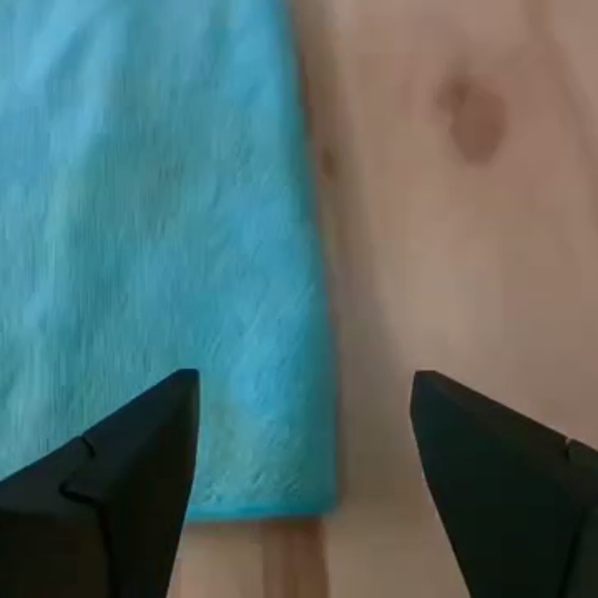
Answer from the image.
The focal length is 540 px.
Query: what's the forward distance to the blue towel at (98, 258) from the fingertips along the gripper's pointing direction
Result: 0.085 metres
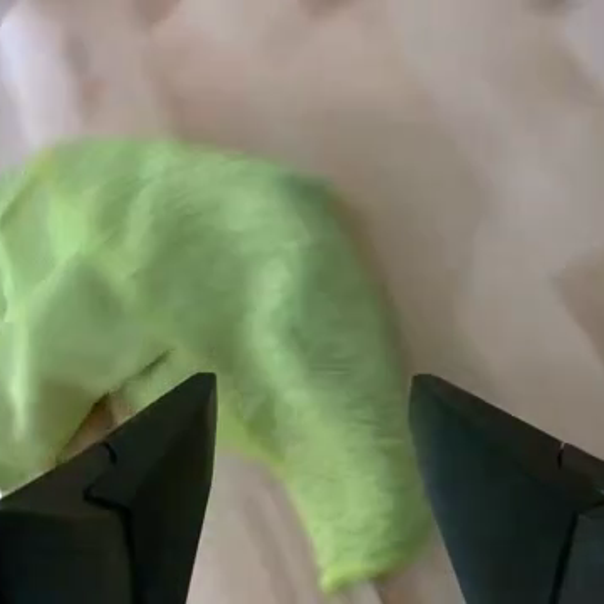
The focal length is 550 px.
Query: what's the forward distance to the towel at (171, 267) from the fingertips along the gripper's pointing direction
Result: 0.089 metres
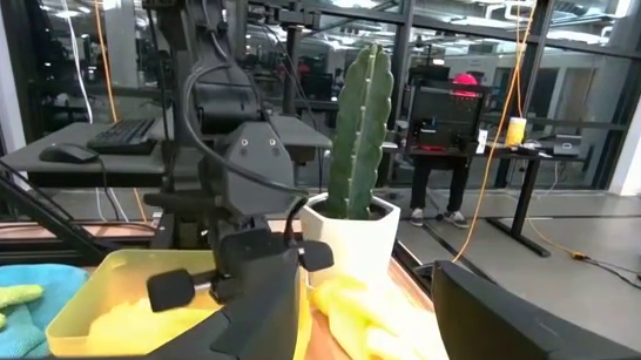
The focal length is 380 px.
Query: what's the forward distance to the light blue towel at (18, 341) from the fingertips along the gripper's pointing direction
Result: 0.217 metres
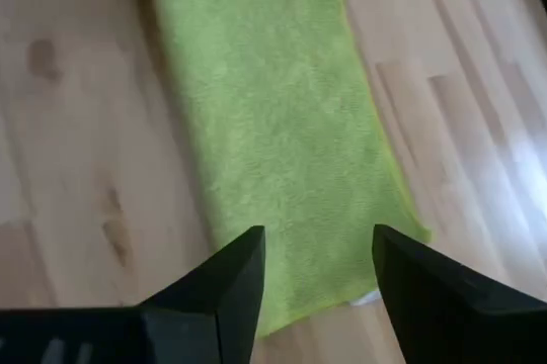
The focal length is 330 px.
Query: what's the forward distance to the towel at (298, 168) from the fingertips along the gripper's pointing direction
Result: 0.139 metres
